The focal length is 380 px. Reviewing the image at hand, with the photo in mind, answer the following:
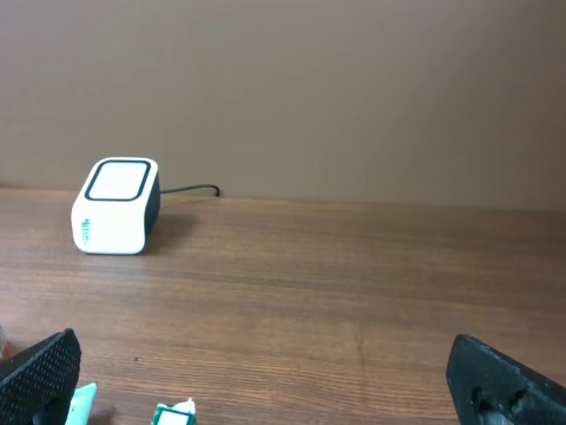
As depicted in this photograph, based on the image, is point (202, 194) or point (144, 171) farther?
point (202, 194)

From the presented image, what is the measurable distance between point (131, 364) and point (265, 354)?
0.11 meters

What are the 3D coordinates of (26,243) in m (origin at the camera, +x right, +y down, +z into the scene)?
(-0.334, 0.041, 0.479)

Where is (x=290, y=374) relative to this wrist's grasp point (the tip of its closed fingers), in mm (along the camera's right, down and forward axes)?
(11, 99, 220)

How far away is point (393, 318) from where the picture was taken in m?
0.38

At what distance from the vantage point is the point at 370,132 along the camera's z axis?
23.11 inches

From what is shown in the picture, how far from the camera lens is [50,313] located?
1.195ft

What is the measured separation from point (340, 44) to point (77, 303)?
18.15 inches

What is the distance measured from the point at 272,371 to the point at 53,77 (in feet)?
1.77

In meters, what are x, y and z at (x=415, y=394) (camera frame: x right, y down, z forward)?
(0.103, 0.143, 0.303)

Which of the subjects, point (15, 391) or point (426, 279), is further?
point (426, 279)

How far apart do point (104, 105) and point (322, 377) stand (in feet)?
1.67

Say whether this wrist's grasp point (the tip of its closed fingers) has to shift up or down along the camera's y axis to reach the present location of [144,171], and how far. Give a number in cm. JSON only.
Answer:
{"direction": "up", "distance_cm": 8.9}

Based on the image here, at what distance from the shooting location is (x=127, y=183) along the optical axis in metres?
0.48

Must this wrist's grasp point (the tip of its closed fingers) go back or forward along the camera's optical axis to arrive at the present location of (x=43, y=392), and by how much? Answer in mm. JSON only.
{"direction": "back", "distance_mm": 17}

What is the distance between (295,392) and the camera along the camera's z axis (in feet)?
0.98

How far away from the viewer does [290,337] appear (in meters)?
0.35

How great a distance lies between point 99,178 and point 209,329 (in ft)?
0.86

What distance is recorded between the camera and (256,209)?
60.2 cm

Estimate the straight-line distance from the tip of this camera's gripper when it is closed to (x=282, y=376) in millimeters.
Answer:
240

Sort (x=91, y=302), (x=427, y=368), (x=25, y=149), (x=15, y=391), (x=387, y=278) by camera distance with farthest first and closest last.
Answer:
(x=25, y=149)
(x=387, y=278)
(x=91, y=302)
(x=427, y=368)
(x=15, y=391)

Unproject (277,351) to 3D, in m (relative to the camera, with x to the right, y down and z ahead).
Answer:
(-0.005, 0.122, 0.337)

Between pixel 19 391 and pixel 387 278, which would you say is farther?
pixel 387 278

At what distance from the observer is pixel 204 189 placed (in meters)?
0.64

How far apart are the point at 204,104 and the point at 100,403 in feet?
1.40

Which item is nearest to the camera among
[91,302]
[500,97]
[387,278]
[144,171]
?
[91,302]

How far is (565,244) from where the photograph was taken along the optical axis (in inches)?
21.07
